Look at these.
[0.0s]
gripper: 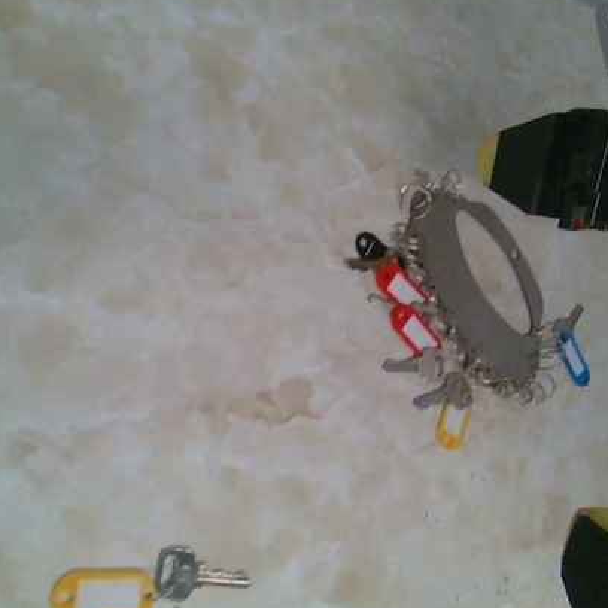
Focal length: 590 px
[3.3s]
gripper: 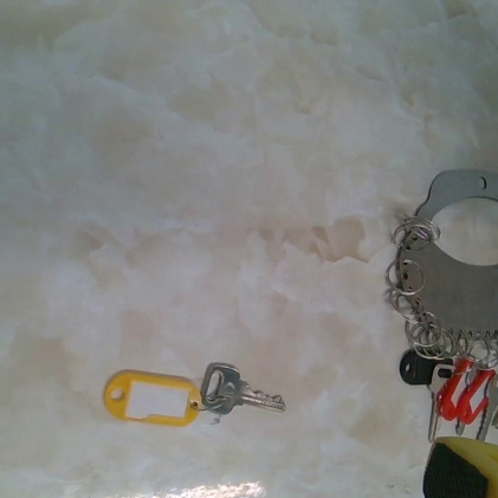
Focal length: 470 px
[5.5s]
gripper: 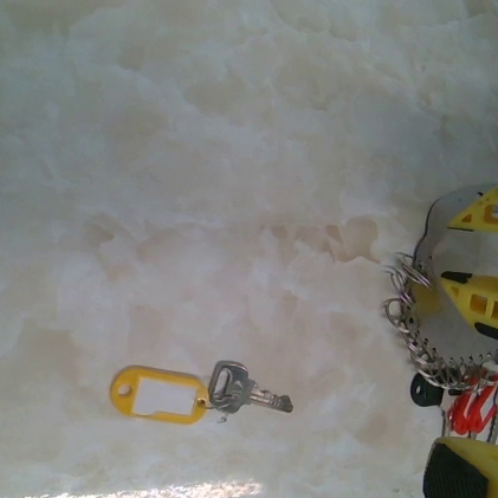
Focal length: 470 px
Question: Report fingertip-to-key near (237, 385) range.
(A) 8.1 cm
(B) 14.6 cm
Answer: B

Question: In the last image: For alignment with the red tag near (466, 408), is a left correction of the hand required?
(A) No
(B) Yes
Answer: A

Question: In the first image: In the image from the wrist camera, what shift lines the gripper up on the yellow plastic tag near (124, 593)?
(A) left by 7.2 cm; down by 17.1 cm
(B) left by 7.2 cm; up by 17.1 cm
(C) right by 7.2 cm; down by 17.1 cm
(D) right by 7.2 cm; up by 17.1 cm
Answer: A

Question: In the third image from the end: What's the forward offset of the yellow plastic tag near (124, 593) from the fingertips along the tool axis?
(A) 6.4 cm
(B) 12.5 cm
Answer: B

